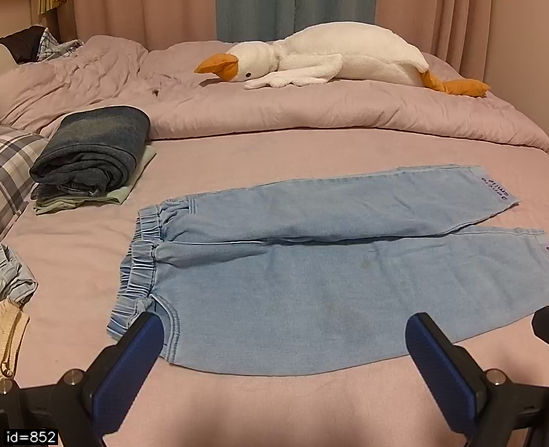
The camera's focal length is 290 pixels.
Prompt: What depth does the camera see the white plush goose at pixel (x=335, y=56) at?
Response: 68.5 cm

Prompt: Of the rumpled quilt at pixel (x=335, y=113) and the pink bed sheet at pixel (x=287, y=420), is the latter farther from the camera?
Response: No

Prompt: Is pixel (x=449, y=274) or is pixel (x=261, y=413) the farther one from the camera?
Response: Pixel (x=449, y=274)

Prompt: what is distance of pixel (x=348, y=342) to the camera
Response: 26.8 cm

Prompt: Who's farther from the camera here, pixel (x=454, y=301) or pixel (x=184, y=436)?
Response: Pixel (x=454, y=301)

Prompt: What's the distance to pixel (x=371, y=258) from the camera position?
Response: 35.0 cm

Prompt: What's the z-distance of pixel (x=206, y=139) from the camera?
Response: 61.1 cm

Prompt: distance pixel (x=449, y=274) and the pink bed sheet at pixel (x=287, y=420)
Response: 26.5 cm

